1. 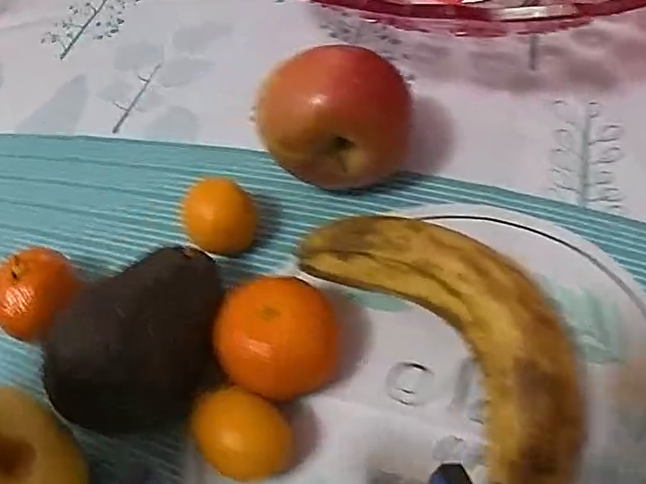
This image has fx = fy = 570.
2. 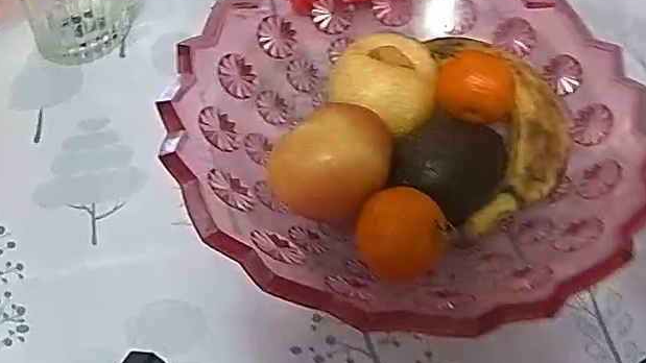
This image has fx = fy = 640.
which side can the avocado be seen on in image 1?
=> Left.
